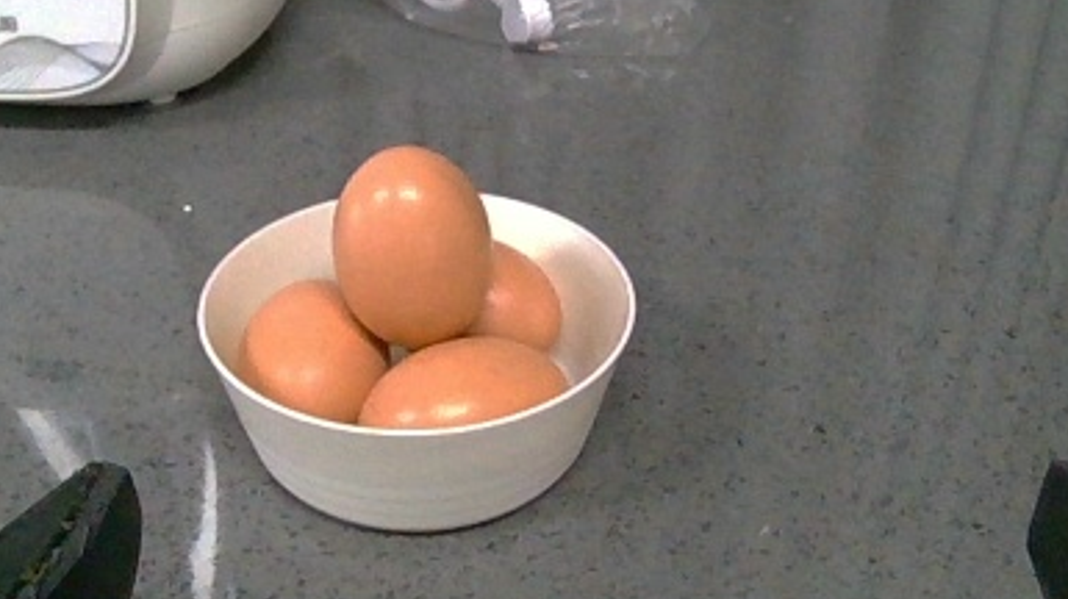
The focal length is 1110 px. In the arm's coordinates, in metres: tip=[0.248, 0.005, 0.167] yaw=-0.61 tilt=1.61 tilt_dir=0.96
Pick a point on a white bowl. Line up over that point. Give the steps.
White bowl: at (420, 478)
Spot straight below the gripper: below the image
Error right in the image ≈ -0.023 m
Error up in the image ≈ 0.136 m
Image right, in the arm's axes = (cos(yaw), sin(yaw)) = (cos(-0.61), sin(-0.61)) = (0.820, -0.573)
Image up, in the arm's axes = (-sin(yaw), cos(yaw)) = (0.573, 0.820)
Move = error right × image right + error up × image up = -0.023 × (0.820, -0.573) + 0.136 × (0.573, 0.820) = (0.059, 0.125) m
Goal = tip + move = (0.248, 0.005) + (0.059, 0.125) = (0.307, 0.130) m
Distance to move = √(0.059² + 0.125²) = 0.138 m
Lined up before moving (within 0.02 m)? 0.138 ≥ 0.02, so no
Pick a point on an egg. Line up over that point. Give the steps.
Egg: at (411, 242)
Spot straight below the gripper: below the image
Error right in the image ≈ -0.025 m
Error up in the image ≈ 0.177 m
Image right, in the arm's axes = (cos(yaw), sin(yaw)) = (cos(-0.61), sin(-0.61)) = (0.820, -0.573)
Image up, in the arm's axes = (-sin(yaw), cos(yaw)) = (0.573, 0.820)
Move = error right × image right + error up × image up = -0.025 × (0.820, -0.573) + 0.177 × (0.573, 0.820) = (0.081, 0.159) m
Goal = tip + move = (0.248, 0.005) + (0.081, 0.159) = (0.329, 0.164) m
Distance to move = √(0.081² + 0.159²) = 0.178 m
Lined up before moving (within 0.02 m)? 0.178 ≥ 0.02, so no
